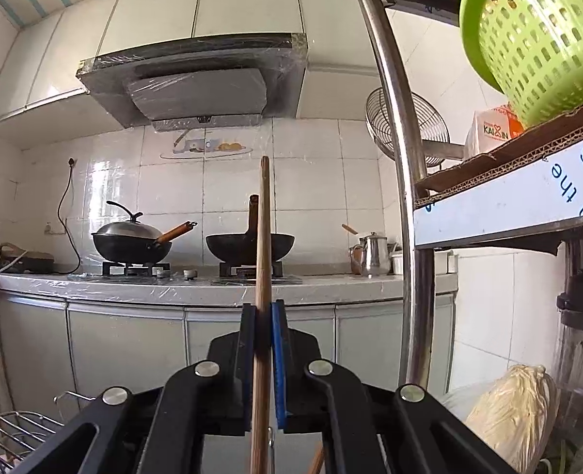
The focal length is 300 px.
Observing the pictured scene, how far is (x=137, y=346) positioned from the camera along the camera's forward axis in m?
0.703

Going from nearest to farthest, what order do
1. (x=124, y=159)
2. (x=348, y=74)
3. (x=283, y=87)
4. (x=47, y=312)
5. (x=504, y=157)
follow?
(x=504, y=157)
(x=47, y=312)
(x=348, y=74)
(x=283, y=87)
(x=124, y=159)

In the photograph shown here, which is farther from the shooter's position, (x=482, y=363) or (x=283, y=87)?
(x=283, y=87)

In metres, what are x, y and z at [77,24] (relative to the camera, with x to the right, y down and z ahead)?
(-1.064, -1.108, 0.935)

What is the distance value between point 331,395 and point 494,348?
0.771 meters

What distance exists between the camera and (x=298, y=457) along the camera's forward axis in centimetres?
71.0

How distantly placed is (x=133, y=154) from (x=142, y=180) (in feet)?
0.525

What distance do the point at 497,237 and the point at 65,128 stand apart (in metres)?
1.738

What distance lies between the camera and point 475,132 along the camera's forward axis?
234mm

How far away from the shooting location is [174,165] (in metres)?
1.325

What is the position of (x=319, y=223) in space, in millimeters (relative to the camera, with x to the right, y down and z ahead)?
(128, -61, 1353)

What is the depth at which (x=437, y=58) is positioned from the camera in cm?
74.8

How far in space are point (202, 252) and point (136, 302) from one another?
23.71 inches

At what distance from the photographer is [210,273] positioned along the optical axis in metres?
1.290

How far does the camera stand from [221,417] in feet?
0.216

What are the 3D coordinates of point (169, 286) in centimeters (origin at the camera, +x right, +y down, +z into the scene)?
(-31.2, 13.0, 71.9)

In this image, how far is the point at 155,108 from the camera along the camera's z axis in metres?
1.190

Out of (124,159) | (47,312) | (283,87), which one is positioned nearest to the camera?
(47,312)

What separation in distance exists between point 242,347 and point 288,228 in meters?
1.252

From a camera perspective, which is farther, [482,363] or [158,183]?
[158,183]

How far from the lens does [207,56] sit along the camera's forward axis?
89.8 centimetres

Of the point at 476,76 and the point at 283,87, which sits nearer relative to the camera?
the point at 476,76

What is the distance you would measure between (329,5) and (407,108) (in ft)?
3.727
